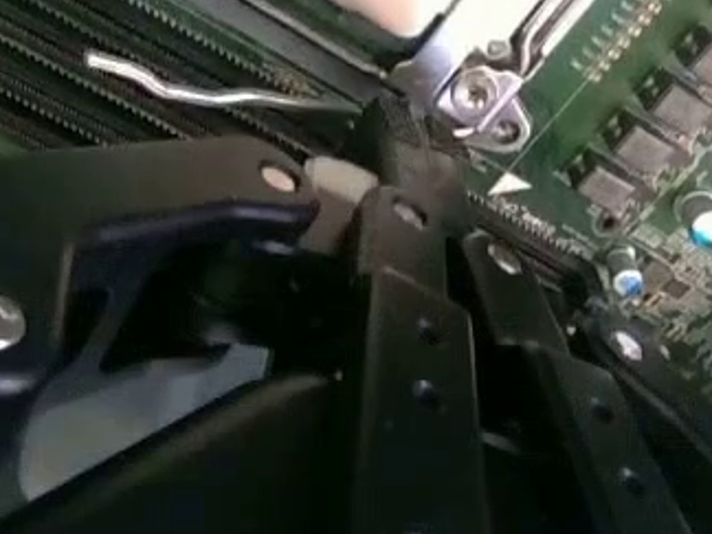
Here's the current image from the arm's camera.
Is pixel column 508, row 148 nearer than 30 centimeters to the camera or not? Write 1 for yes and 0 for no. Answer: 1
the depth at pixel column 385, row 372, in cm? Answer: 8.3 centimeters.
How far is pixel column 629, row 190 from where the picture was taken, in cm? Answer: 17.1 centimeters.
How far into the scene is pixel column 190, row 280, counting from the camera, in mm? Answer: 105 millimeters.
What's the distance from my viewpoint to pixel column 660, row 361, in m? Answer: 0.119 meters.
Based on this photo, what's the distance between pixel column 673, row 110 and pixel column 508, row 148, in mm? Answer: 31 millimeters.
